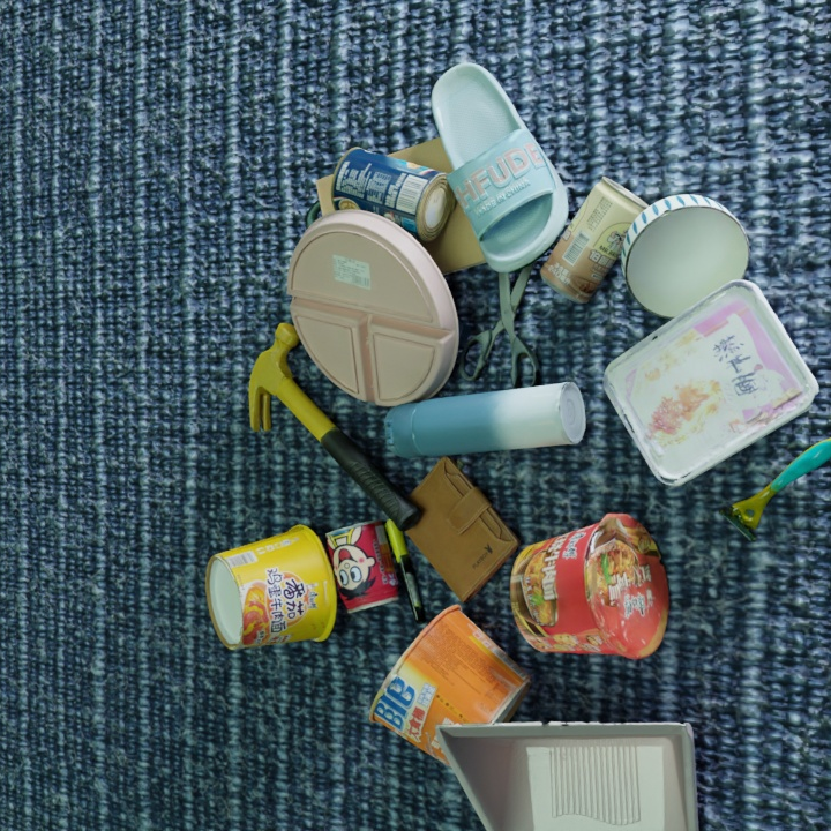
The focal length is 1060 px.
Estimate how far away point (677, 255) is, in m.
0.960
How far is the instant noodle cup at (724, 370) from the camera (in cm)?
99.5
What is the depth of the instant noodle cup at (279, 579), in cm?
120.8
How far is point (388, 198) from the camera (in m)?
1.088
